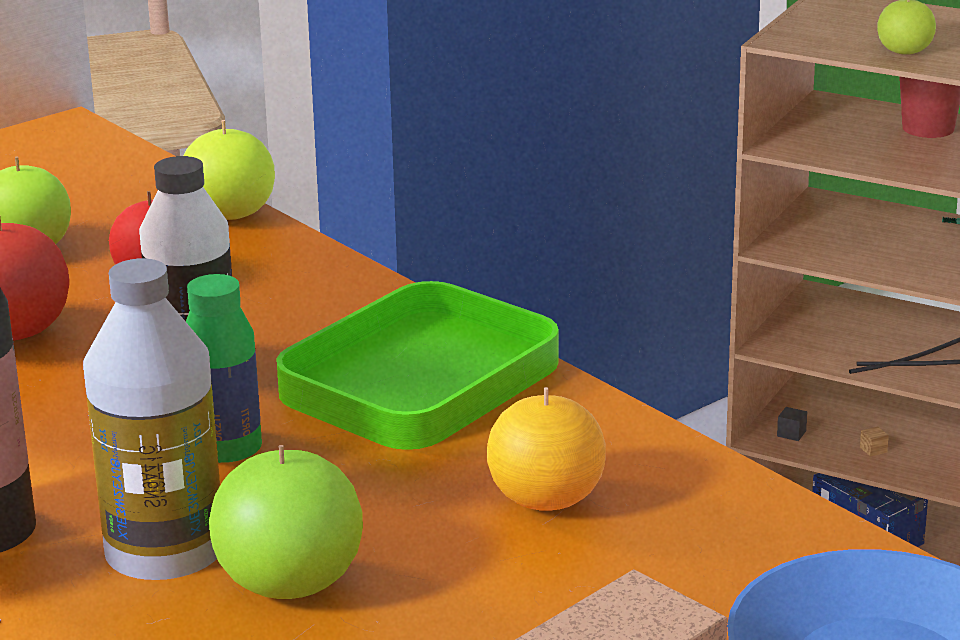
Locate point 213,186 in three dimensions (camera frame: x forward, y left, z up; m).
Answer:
(1.568, 0.191, 0.096)

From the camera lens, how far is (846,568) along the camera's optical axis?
1146 millimetres

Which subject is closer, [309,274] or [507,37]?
[309,274]

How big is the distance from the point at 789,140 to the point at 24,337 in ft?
4.539

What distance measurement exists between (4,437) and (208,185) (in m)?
0.422

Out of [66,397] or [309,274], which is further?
[309,274]

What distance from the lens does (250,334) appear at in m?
1.273

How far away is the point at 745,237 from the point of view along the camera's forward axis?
2649 millimetres

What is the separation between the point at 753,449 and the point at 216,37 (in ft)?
4.284

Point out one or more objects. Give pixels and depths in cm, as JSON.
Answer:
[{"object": "tray", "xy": [417, 364], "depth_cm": 139.2}]

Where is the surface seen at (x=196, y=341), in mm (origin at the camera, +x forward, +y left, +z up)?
(1153, 150, -11)

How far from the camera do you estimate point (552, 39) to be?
269.1cm

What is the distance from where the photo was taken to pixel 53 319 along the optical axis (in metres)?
1.429

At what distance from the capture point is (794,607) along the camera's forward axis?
112.7 cm

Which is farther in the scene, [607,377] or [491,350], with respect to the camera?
[607,377]

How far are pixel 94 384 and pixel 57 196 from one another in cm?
42.5

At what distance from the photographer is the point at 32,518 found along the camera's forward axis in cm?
122.5

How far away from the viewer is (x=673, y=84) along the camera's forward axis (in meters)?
2.860
